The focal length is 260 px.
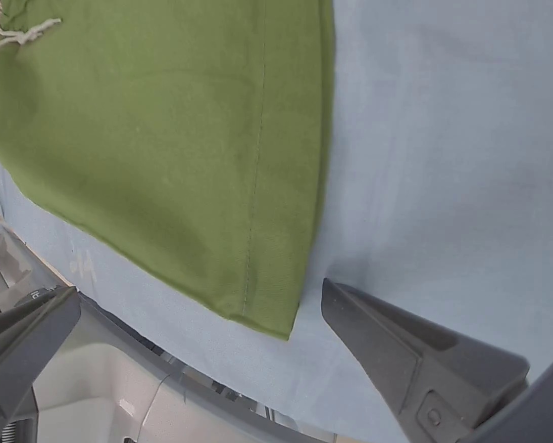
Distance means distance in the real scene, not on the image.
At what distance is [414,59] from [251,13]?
0.064 m

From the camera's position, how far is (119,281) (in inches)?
6.48

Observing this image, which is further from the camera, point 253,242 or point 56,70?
point 56,70

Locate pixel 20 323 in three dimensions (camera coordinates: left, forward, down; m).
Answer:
(0.066, 0.049, 0.033)

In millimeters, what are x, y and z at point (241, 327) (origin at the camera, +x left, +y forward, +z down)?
(15, 130, 53)

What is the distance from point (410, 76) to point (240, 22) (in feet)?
0.222

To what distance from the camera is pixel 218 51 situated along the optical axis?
91 mm

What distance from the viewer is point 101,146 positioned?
0.135 metres

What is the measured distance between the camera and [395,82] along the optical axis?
8.1 centimetres

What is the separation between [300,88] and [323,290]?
7.6cm

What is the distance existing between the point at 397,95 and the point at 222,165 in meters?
0.070

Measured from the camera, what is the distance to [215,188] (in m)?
0.108

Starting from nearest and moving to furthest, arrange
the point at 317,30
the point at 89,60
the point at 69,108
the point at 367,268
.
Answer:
the point at 317,30
the point at 367,268
the point at 89,60
the point at 69,108

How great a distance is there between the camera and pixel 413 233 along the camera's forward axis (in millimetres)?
93

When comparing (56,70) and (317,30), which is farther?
(56,70)

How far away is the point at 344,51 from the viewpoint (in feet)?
0.274

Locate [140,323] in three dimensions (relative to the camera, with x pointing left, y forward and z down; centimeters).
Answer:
(8.8, 16.3, 7.4)

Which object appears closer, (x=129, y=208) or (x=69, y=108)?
(x=129, y=208)

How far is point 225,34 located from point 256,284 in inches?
4.07

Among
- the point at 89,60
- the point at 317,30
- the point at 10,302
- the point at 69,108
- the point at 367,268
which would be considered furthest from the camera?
the point at 10,302

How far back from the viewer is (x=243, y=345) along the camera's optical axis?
0.132m

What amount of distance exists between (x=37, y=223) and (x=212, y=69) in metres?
0.290

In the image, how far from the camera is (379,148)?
89 millimetres
